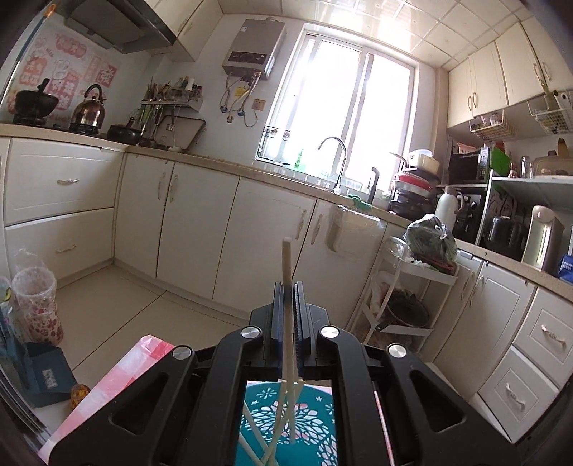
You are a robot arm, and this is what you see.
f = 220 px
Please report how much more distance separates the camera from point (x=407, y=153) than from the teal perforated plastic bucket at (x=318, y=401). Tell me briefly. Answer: Depth difference is 128.9cm.
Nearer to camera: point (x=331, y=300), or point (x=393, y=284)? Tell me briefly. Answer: Going with point (x=393, y=284).
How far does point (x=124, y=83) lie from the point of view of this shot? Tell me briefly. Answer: It's 105.5cm away.
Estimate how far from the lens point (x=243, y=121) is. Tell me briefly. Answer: Maybe 144.2cm.
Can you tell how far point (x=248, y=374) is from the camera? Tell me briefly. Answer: It's about 6.7cm away.
